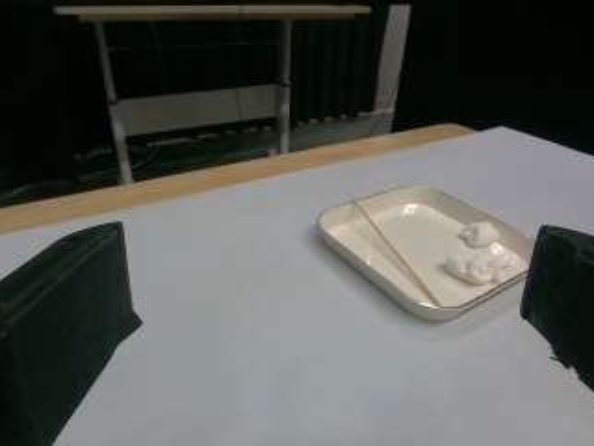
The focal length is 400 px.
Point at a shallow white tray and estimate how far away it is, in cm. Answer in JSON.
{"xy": [420, 218], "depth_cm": 39.8}
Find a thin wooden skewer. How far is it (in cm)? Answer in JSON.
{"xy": [396, 251], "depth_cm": 34.8}
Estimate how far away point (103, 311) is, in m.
0.076
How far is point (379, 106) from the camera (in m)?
2.816
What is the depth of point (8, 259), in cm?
32.6
